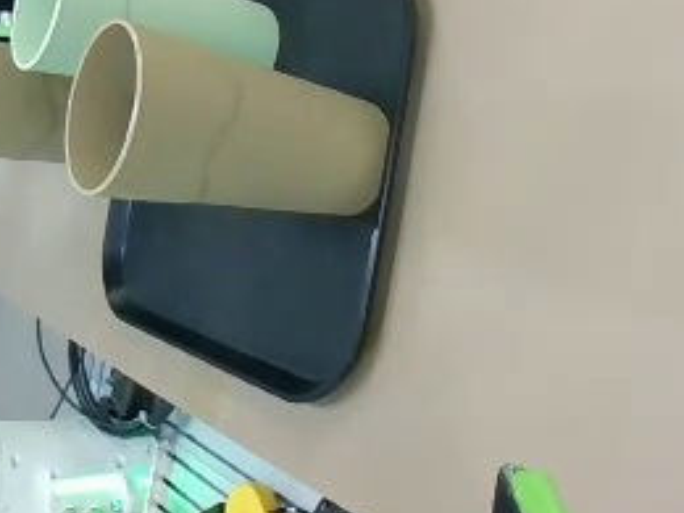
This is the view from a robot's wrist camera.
1. How much distance separates the camera from point [540, 235]?
Approximately 43.1cm.
2. Work out how far point [532, 253] is from the camera's viewpoint.
It's 43.3cm away.
3. In this picture, how far from the camera is point [448, 156]?
Looks like 48.2cm.
4. In this picture, how far from the camera is point [540, 3]?
Looks like 44.1cm.
5. What's the depth to point [103, 85]?
Roughly 47.5cm.
6. How far off is point [403, 430] from whoever took this picture?
It's roughly 48.6cm from the lens.
